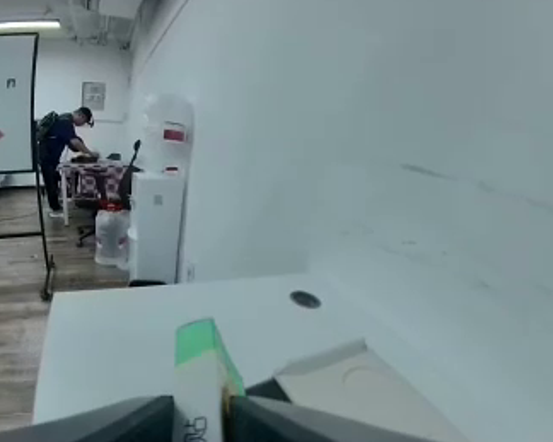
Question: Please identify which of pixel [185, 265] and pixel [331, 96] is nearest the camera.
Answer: Pixel [331, 96].

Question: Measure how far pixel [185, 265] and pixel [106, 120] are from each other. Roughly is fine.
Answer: ~392 cm.

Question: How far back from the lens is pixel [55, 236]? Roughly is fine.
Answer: ~203 cm.

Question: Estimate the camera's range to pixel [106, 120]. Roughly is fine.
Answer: ~381 cm.

